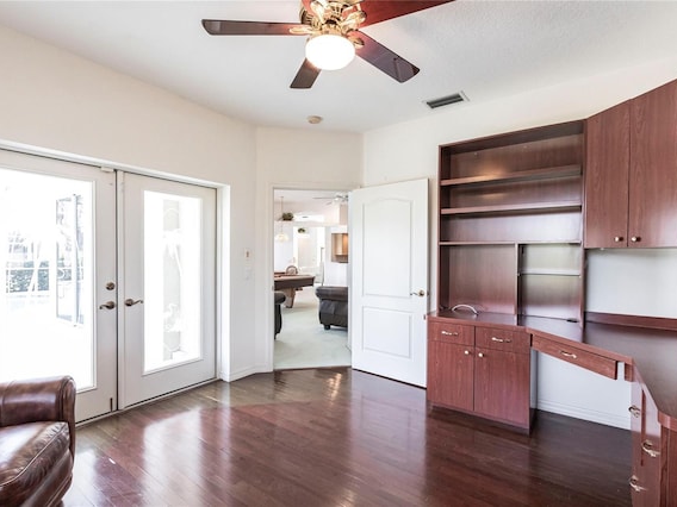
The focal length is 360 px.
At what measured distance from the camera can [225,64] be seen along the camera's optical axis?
258cm

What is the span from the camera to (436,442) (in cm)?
247

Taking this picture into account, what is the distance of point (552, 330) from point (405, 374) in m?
1.57

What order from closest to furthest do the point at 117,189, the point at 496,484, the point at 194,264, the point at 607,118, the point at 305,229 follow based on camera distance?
the point at 496,484 < the point at 607,118 < the point at 117,189 < the point at 194,264 < the point at 305,229

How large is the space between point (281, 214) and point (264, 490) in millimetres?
8108

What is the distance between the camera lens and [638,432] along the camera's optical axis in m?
1.60

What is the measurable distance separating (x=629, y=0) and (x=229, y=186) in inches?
127

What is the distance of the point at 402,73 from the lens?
204 cm

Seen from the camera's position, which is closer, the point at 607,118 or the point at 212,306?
the point at 607,118

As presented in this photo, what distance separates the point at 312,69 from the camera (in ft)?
6.60

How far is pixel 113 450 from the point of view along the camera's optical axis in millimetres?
2366

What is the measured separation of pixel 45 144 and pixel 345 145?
2.66 metres

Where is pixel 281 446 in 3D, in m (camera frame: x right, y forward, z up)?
(-0.38, 2.41, -1.31)

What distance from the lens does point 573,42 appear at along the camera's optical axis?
2.30 metres

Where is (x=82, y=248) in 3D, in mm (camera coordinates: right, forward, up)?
(-1945, 2717, 41)

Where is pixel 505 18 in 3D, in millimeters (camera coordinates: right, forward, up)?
(975, 2059, 1370)

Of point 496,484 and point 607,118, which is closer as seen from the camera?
point 496,484

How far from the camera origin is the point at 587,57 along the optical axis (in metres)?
2.48

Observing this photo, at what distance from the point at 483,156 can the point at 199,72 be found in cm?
249

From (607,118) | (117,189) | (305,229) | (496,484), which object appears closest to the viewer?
(496,484)

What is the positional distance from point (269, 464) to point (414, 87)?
298 centimetres

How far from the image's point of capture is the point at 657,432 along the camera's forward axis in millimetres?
1236
